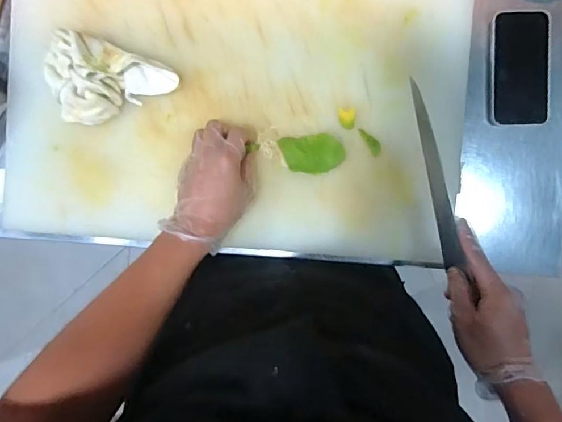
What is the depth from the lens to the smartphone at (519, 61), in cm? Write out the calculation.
Edges: (520, 11), (519, 125)
Physical size across the line of sight ≈ 15.0 cm
Apparent size = sqrt((520 - 519)^2 + (125 - 11)^2) = 114 px
Focal length ≈ 440 px
Distance from the camera = focal length * physical size / apparent size = 440 * 15.0 / 114 = 57.9 cm
